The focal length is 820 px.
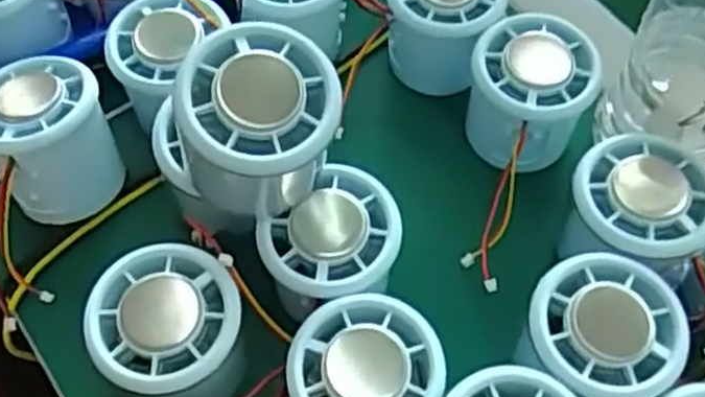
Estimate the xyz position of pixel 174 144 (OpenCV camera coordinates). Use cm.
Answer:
(-7.3, -2.2, 33.7)

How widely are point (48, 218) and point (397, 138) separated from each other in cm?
17.3

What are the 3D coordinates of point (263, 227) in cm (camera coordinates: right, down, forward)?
(-3.5, 1.1, 32.3)

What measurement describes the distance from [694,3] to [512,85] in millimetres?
85

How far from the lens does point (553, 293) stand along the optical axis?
1.038 ft

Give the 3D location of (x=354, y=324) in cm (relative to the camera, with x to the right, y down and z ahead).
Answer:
(0.1, 4.7, 31.0)

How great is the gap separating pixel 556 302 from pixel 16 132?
225 mm

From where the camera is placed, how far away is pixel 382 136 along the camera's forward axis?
419mm

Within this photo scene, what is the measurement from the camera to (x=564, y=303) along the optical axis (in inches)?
12.38

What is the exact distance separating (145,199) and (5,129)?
7.6cm

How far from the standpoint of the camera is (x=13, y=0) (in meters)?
0.372

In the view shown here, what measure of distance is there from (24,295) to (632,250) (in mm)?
256

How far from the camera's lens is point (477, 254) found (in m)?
0.369

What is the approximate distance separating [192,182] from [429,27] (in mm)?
134

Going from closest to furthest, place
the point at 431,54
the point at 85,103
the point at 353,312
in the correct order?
1. the point at 353,312
2. the point at 85,103
3. the point at 431,54

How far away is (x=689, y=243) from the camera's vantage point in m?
0.319

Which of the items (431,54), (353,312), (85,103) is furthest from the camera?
(431,54)

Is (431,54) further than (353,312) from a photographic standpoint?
Yes

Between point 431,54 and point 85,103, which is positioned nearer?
point 85,103

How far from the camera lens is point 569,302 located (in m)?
0.312

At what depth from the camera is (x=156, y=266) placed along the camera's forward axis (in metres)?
0.317

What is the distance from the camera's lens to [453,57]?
40.8 cm
